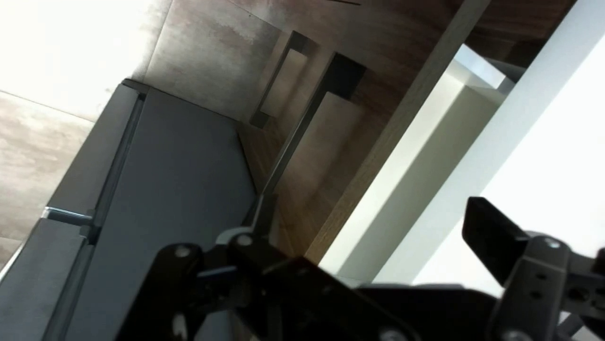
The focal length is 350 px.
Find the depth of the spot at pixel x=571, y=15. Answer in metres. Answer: approx. 0.254 m
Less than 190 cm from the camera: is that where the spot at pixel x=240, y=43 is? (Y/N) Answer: Y
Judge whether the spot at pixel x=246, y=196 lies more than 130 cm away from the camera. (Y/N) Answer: N
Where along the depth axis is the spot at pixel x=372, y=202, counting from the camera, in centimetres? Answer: approx. 42.6 cm
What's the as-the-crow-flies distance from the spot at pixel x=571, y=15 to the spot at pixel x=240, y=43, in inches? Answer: approx. 33.5 in
